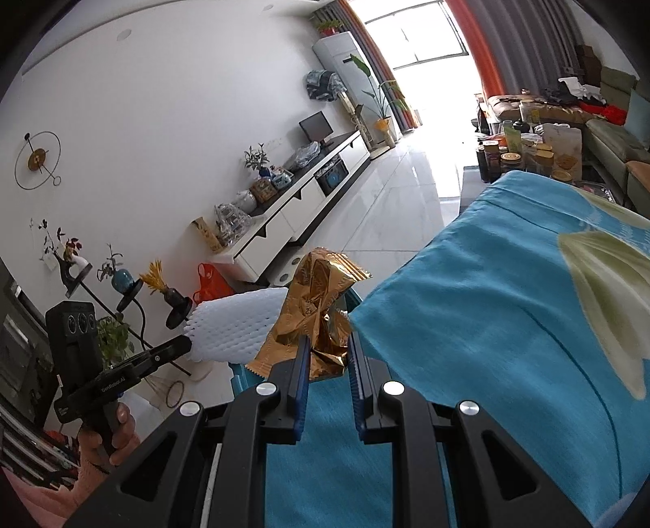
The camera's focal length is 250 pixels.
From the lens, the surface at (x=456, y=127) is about 2.42 m away.
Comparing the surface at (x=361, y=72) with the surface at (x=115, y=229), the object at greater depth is the surface at (x=361, y=72).
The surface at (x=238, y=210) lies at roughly 1.64 m from the camera.
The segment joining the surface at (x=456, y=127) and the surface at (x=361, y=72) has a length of 1.36 m.
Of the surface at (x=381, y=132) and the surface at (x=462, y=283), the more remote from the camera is the surface at (x=381, y=132).
